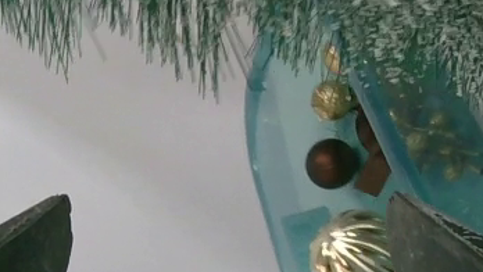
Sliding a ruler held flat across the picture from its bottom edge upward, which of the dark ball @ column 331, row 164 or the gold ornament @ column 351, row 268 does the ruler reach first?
the gold ornament
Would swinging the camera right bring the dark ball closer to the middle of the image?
yes
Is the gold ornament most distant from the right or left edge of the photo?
left
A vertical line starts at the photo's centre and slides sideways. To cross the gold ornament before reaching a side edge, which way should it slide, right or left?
right
